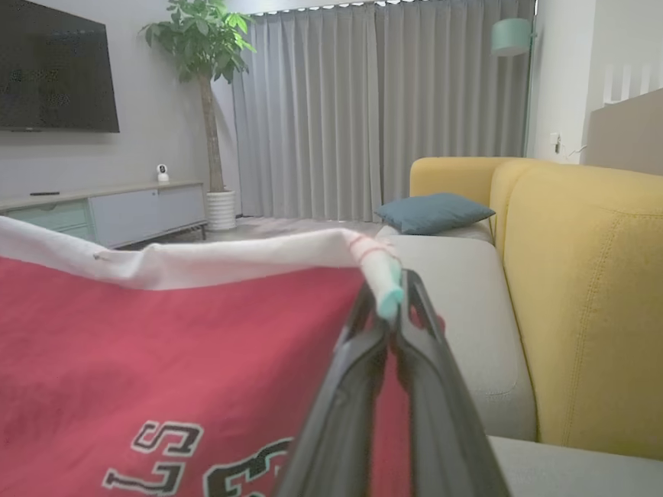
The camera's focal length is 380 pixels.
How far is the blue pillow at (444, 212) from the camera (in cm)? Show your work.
Physical size ≈ 50.9 cm
Edges: (385, 221), (487, 206)
Apparent size = √((487 − 385)² + (221 − 206)²) = 103 px
Distance from the camera = focal length × physical size ÷ apparent size = 380 × 50.9 ÷ 103 = 187.8 cm
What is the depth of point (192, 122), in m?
3.453
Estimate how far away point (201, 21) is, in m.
3.017
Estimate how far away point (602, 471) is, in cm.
43.1
